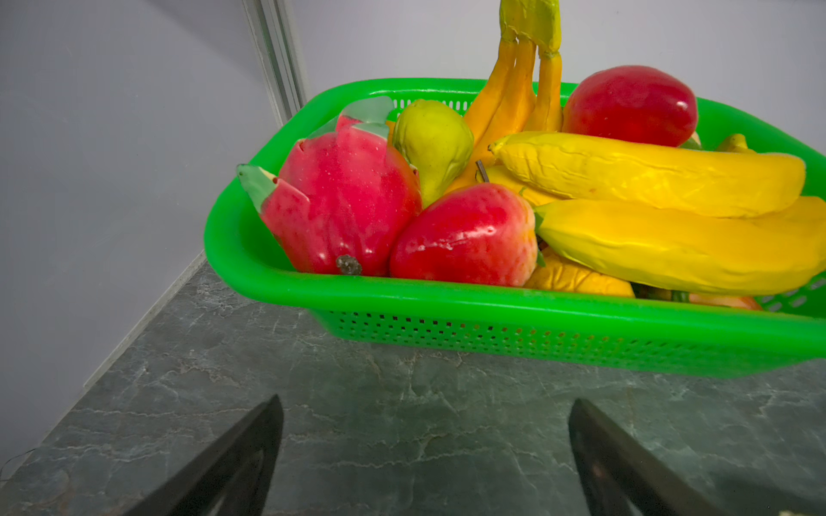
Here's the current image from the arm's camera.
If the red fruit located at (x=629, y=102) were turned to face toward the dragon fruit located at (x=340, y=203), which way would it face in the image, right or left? left
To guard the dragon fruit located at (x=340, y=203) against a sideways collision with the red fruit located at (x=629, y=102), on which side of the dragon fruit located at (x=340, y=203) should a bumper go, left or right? right
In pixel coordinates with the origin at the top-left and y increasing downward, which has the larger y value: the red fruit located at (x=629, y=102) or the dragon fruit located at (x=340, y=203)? the dragon fruit
